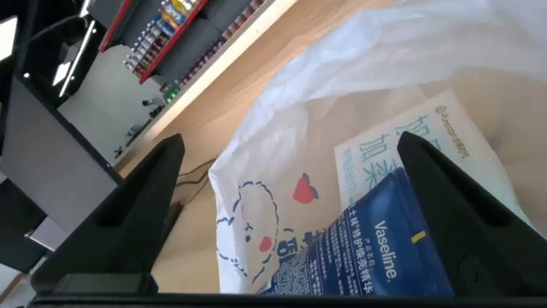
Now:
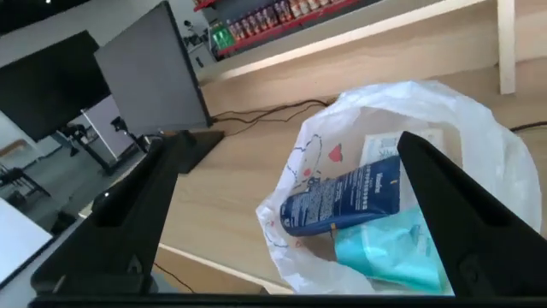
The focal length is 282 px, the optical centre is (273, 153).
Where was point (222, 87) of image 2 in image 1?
hidden
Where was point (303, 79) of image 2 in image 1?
[246, 105]
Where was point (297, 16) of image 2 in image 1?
hidden
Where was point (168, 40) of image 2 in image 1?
[47, 120]
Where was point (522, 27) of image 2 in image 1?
out of view
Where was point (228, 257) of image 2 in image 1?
out of view
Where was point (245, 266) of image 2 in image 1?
out of view
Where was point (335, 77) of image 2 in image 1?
hidden
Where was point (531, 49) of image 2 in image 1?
out of view
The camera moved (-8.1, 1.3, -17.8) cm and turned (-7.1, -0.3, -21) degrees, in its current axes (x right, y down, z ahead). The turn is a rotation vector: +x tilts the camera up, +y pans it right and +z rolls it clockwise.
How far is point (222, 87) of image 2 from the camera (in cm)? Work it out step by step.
Match in image 1: hidden, so can't triangulate
Depth ~ 89.8 cm
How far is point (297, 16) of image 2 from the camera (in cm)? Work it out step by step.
Match in image 1: hidden, so can't triangulate
Depth ~ 207.6 cm
